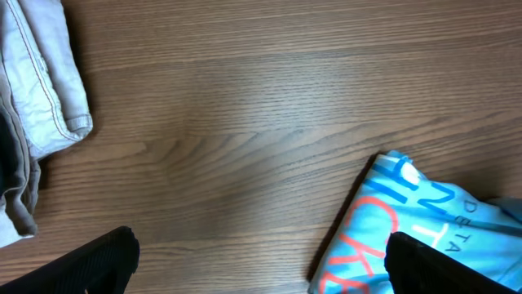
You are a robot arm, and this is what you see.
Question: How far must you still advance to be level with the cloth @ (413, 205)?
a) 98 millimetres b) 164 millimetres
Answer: b) 164 millimetres

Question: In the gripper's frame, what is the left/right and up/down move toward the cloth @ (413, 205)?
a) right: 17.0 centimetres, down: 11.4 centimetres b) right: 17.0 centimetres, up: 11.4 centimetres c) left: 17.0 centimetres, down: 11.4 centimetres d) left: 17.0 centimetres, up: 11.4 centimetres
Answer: a) right: 17.0 centimetres, down: 11.4 centimetres

